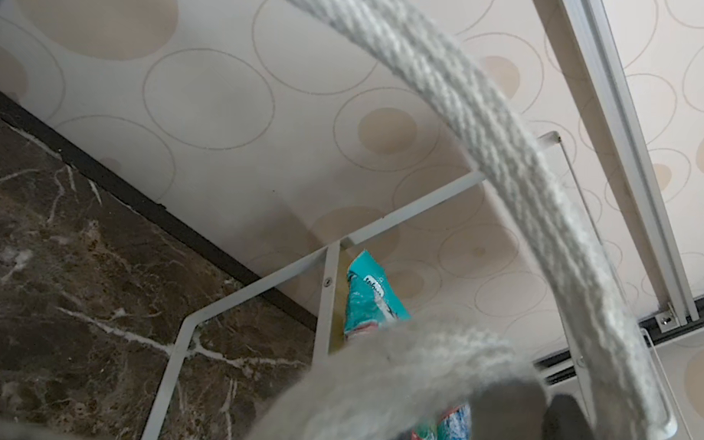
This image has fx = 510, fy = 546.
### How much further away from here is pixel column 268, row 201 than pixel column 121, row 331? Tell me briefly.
Just about 113 millimeters.

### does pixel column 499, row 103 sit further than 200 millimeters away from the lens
No.

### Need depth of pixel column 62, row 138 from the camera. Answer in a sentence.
It's 491 millimeters away.

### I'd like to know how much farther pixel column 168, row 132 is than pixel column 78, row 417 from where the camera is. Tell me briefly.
92 millimeters.

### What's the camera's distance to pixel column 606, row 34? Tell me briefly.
Around 374 millimeters.

